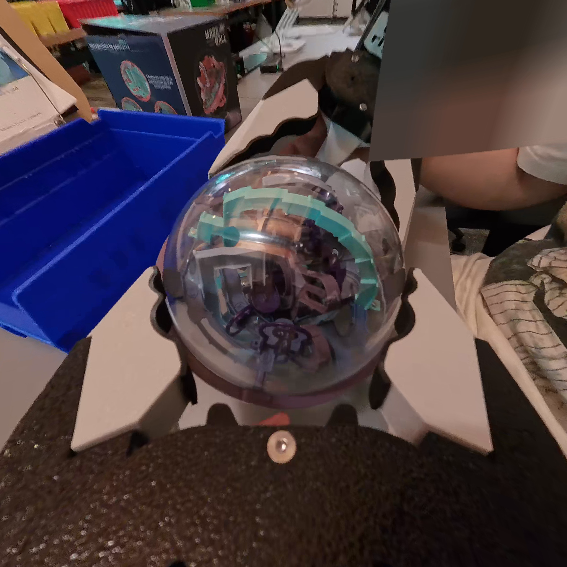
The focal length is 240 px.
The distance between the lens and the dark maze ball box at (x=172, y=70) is 14.6in.
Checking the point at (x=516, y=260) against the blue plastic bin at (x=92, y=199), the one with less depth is the point at (x=516, y=260).
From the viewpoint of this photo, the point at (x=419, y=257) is 11.1in away.
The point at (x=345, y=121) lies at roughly 7.4in from the camera.
